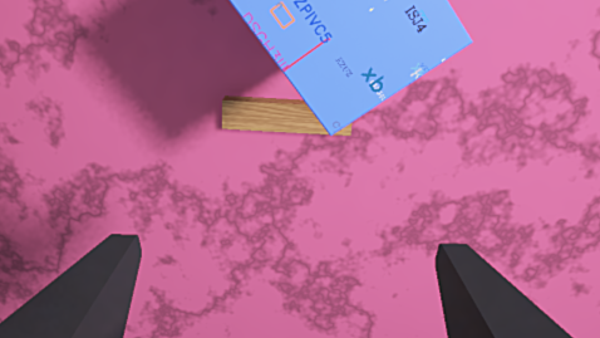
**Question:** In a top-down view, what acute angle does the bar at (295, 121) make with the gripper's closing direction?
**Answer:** 1 deg

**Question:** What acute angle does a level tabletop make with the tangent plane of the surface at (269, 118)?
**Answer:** 0 deg

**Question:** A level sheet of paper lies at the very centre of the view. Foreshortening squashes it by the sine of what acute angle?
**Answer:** 65 deg

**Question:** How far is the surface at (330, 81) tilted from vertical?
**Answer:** 90 deg

